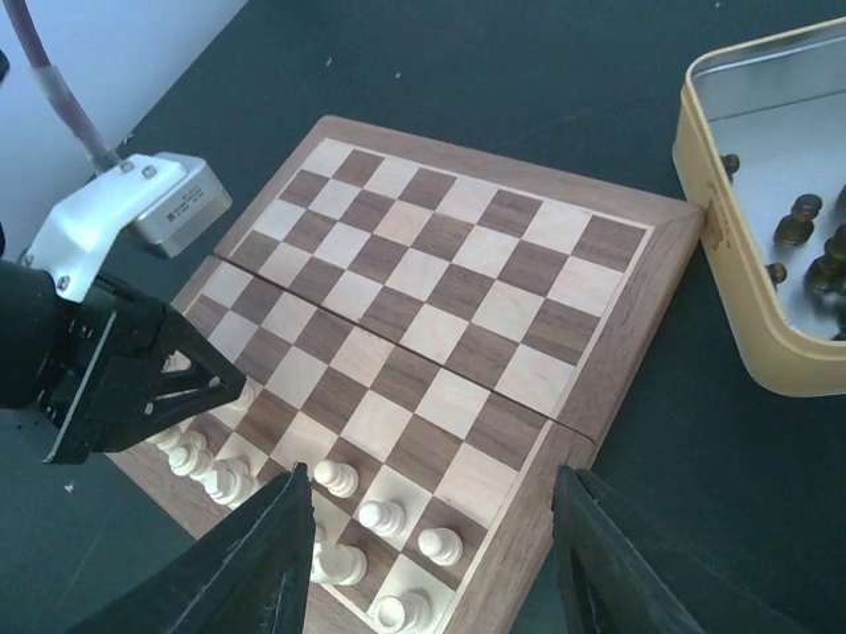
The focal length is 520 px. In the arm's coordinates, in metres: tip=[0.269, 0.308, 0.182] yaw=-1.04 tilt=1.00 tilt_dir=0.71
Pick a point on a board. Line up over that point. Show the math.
Board: at (436, 311)
Where the gripper would land: (525, 565)
Error right in the picture ≈ -0.036 m
Error up in the picture ≈ 0.132 m
Picture right, in the arm's axes = (cos(yaw), sin(yaw)) = (cos(-1.04), sin(-1.04)) = (0.506, -0.862)
Picture up, in the arm's axes = (-sin(yaw), cos(yaw)) = (0.862, 0.506)
Move = error right × picture right + error up × picture up = -0.036 × (0.506, -0.862) + 0.132 × (0.862, 0.506) = (0.096, 0.098) m
Goal = tip + move = (0.269, 0.308) + (0.096, 0.098) = (0.365, 0.406) m
Length of the move = √(0.096² + 0.098²) = 0.137 m
Lined up to begin with (within 0.02 m)? 0.137 ≥ 0.02, so no
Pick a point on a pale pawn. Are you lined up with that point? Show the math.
Pale pawn: at (339, 478)
Where the gripper would land: (525, 565)
Error right in the picture ≈ -0.084 m
Error up in the picture ≈ 0.039 m
Picture right, in the arm's axes = (cos(yaw), sin(yaw)) = (cos(-1.04), sin(-1.04)) = (0.506, -0.862)
Picture up, in the arm's axes = (-sin(yaw), cos(yaw)) = (0.862, 0.506)
Move = error right × picture right + error up × picture up = -0.084 × (0.506, -0.862) + 0.039 × (0.862, 0.506) = (-0.009, 0.092) m
Goal = tip + move = (0.269, 0.308) + (-0.009, 0.092) = (0.260, 0.400) m
Length of the move = √((-0.009)² + 0.092²) = 0.092 m
Lined up (within 0.02 m)? 0.092 ≥ 0.02, so no
